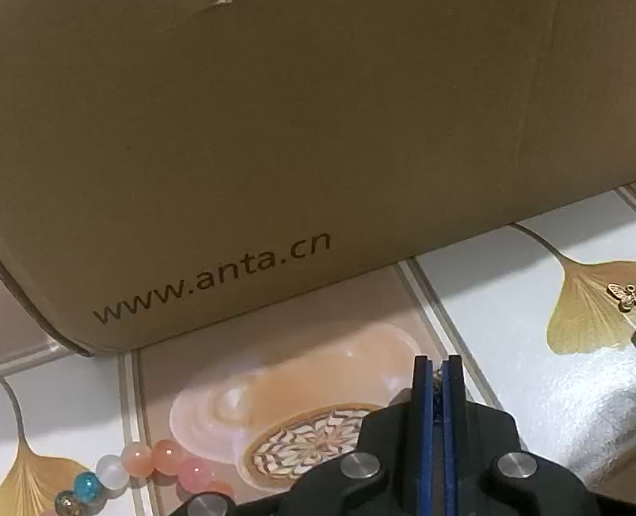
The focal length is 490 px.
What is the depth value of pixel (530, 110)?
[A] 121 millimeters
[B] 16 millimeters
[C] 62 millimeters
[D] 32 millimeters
[A]
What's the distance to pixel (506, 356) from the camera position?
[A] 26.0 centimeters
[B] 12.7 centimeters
[B]
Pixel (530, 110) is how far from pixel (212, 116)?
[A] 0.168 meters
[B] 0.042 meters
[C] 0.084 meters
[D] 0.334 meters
[C]
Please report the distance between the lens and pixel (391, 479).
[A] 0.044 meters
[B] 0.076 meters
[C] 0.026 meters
[B]
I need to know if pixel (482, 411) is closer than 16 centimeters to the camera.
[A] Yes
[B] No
[A]
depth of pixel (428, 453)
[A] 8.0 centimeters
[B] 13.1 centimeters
[A]
